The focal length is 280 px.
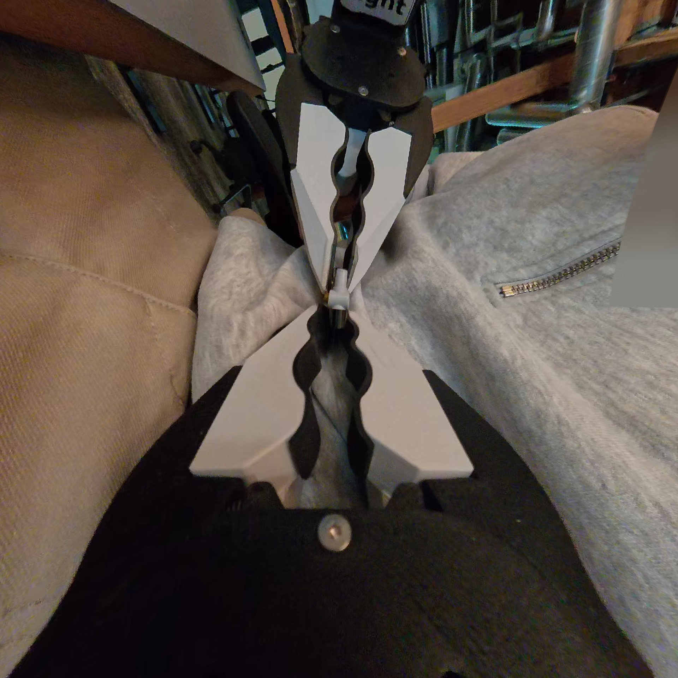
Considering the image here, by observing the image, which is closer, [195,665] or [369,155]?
[195,665]

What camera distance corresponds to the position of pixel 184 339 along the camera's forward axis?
109 mm

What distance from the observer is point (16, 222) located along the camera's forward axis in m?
0.089

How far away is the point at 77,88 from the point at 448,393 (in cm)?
21.6

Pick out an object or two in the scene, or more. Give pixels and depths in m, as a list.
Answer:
- white connector (338, 293): 0.134 m
- grey fleece jacket (513, 367): 0.116 m

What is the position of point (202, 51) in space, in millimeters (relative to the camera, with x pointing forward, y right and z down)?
(190, -91, -192)

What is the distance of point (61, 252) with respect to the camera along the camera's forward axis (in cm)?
9.2

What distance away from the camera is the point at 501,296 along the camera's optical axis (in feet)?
0.531

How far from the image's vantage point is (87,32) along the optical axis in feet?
0.362

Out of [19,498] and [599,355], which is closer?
[19,498]

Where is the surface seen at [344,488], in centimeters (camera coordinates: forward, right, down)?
(11.2, 0.2, 5.9)

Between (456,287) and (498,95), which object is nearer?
(456,287)

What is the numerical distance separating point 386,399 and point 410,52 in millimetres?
225

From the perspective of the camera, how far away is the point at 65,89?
130 millimetres

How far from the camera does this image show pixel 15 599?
6.2 cm

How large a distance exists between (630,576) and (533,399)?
2.15 inches

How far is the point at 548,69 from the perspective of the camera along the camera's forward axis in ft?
7.353

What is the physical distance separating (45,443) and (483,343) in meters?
0.149
